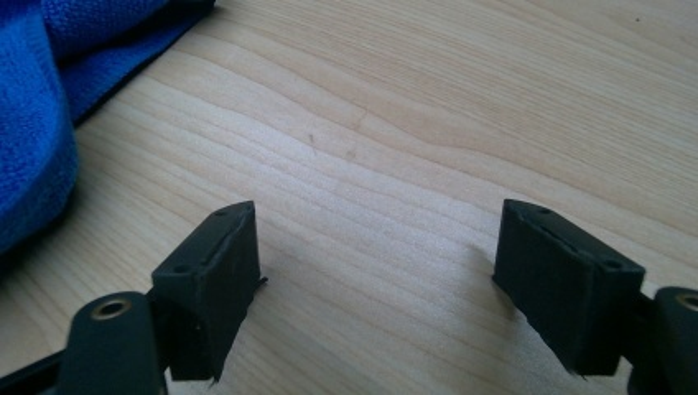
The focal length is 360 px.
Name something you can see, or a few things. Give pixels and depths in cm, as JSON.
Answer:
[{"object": "cloth", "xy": [37, 116], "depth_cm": 11.1}]

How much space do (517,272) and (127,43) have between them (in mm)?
170

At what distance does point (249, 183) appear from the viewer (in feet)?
0.394

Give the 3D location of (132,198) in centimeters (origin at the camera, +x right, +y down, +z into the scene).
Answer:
(-7.1, 0.0, 11.7)

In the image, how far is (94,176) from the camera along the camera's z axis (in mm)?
121

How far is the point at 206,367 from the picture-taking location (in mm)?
63

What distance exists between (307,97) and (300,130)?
1.7cm

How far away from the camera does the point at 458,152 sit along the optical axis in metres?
0.127

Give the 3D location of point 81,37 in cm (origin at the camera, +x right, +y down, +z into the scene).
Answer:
(-10.4, -6.2, 13.8)

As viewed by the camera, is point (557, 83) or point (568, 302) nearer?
point (568, 302)

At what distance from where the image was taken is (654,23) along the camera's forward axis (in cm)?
16.5

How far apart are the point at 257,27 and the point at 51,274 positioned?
4.91 inches

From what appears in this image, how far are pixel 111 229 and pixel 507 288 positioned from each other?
12.0 cm

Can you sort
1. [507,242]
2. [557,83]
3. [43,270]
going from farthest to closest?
[557,83]
[43,270]
[507,242]

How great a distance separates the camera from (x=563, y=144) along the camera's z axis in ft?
0.425

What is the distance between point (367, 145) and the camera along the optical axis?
12.9 centimetres

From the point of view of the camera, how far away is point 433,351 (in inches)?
3.71

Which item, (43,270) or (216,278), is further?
(43,270)
